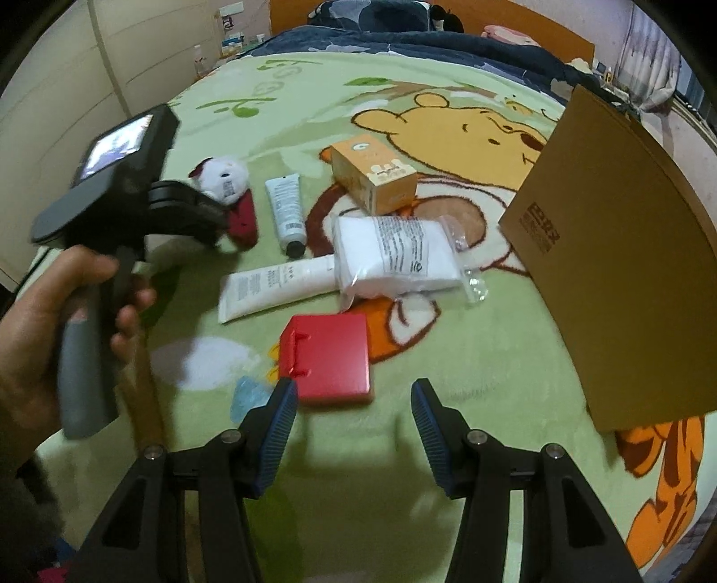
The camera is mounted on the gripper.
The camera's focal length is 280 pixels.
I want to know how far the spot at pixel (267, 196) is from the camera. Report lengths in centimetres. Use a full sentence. The spot at pixel (267, 196) lies at roughly 26.5cm from the camera.
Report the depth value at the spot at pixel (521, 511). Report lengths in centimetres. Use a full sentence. From the lens, the spot at pixel (521, 511) is about 13.3cm away.
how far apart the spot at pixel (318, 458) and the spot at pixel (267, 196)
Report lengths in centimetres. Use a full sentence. Between the spot at pixel (318, 458) and the spot at pixel (267, 196), the distance is 25.0cm.
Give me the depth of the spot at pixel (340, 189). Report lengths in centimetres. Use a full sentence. The camera is separated from the spot at pixel (340, 189) by 27.0cm.
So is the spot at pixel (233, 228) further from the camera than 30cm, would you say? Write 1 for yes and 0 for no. 0
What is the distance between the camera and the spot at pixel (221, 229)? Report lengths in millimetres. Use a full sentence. From the viewpoint of this photo, the spot at pixel (221, 229) is 190mm away.
